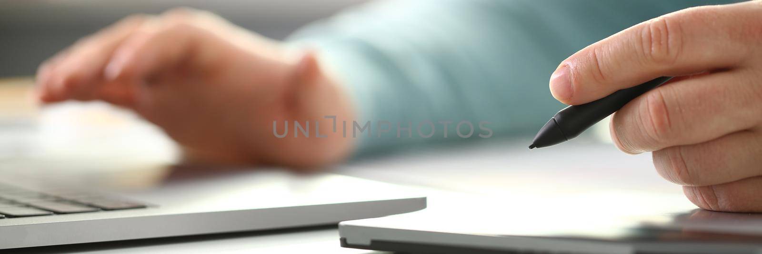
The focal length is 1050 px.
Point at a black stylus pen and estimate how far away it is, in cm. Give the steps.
Pixel: (588, 115)
Edges: (529, 146), (670, 77)
Apparent size = sqrt((670 - 529)^2 + (146 - 77)^2) = 157 px
Physical size: about 5.8 cm
Depth = focal length * physical size / apparent size = 1050 * 5.8 / 157 = 38.8 cm
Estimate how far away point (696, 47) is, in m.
0.38
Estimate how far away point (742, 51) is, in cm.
38.0
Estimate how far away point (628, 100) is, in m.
0.40
